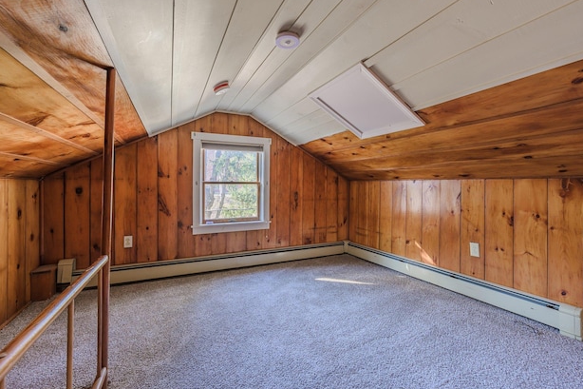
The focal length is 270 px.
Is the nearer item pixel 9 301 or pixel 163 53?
pixel 163 53

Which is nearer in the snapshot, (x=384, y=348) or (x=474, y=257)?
(x=384, y=348)

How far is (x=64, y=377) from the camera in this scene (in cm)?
144

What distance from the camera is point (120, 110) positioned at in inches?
67.8

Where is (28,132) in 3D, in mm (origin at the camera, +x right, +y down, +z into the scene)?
(-1339, -314, 1359)

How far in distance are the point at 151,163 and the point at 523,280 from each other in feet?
11.7

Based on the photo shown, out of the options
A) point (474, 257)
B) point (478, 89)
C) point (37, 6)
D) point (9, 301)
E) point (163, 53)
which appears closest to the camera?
point (37, 6)

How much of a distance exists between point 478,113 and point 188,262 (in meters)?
2.95

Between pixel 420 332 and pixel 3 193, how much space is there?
3.10 meters

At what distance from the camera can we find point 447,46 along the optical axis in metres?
1.34

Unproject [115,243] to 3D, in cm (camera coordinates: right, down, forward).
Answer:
(-179, 50, 273)

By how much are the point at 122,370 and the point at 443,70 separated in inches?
95.0

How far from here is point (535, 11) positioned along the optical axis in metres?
1.06

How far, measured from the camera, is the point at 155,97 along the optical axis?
180cm

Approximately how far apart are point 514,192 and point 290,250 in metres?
2.44

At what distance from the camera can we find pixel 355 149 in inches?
116

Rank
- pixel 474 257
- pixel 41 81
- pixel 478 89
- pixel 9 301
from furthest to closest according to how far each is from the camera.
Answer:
pixel 474 257, pixel 9 301, pixel 478 89, pixel 41 81

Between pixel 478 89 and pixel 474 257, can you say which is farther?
pixel 474 257

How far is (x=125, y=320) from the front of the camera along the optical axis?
2.02 meters

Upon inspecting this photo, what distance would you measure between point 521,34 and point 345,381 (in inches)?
71.6

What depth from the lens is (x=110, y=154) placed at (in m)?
1.35

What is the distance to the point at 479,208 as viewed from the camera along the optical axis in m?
2.54

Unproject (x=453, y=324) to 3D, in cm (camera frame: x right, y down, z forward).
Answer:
(119, 96, 202)
